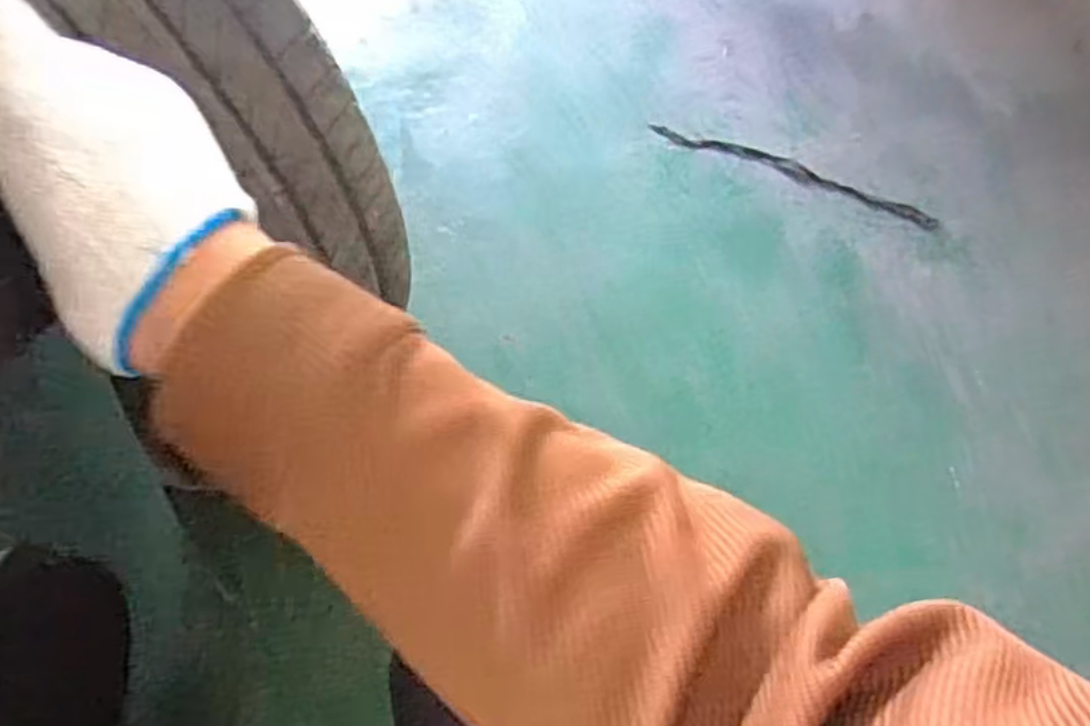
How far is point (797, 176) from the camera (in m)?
1.088
